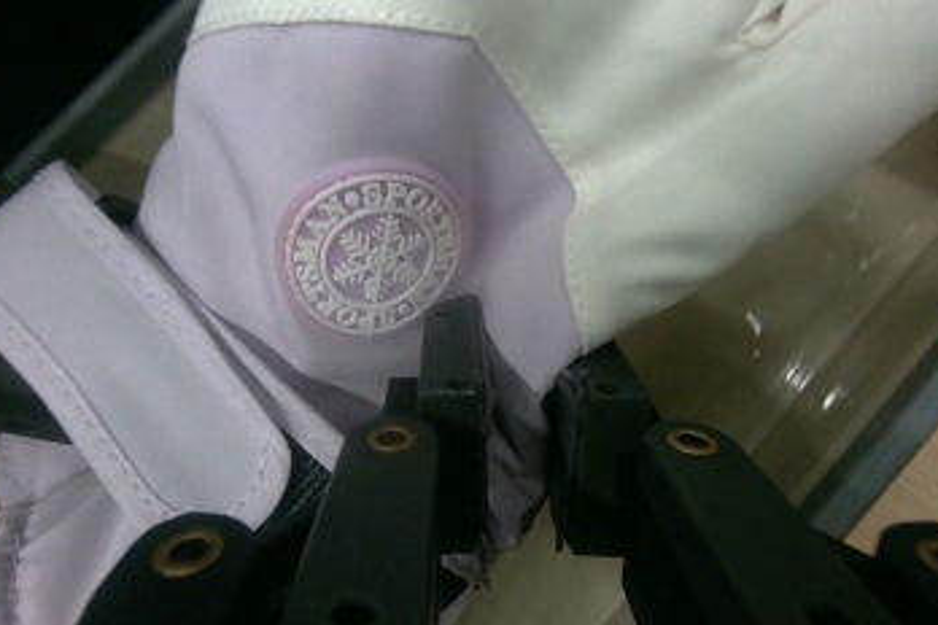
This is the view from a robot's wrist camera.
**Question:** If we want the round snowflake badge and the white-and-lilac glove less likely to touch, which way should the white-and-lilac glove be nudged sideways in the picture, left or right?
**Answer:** right

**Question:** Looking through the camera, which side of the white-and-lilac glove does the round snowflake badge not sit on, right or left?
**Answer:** right

